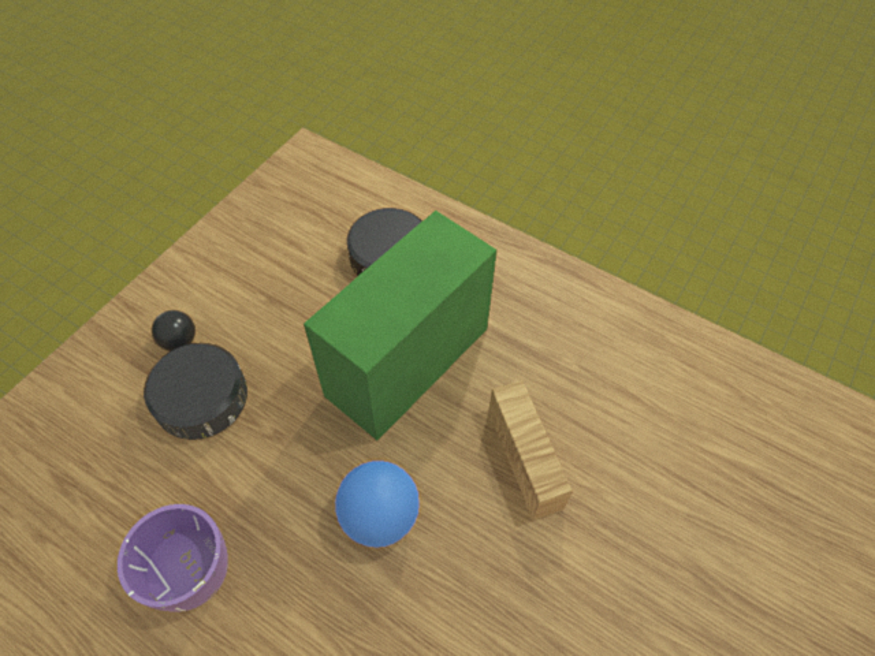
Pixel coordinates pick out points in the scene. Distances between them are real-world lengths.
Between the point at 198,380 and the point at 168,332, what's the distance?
~2.4 inches

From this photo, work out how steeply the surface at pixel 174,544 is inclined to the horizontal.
~1°

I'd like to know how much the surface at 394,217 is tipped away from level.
~0°

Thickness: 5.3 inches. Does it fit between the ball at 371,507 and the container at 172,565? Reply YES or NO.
NO

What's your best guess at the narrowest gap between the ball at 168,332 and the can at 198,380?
~0.3 inches

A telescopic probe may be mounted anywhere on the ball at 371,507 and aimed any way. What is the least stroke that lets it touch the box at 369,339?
~1.4 inches

